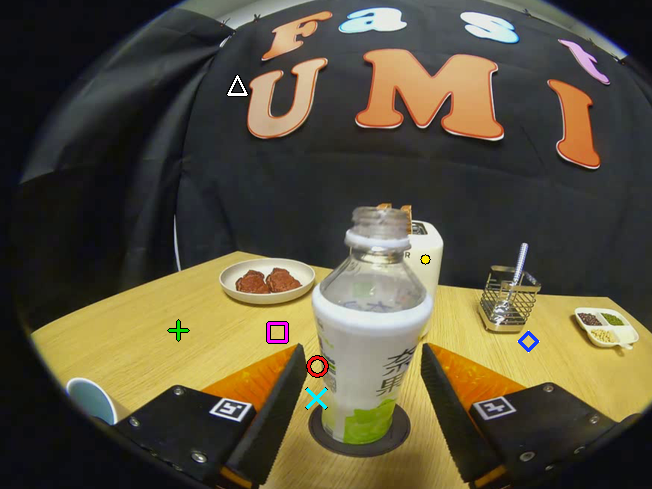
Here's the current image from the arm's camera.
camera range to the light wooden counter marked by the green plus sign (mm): 293
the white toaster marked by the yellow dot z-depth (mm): 253
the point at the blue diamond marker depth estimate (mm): 242
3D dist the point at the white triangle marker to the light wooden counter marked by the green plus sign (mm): 888
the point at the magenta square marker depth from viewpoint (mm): 306
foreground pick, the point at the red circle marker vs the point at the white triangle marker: point at the red circle marker
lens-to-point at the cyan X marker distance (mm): 189
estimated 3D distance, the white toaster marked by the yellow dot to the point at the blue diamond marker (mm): 236
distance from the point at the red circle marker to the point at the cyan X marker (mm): 54
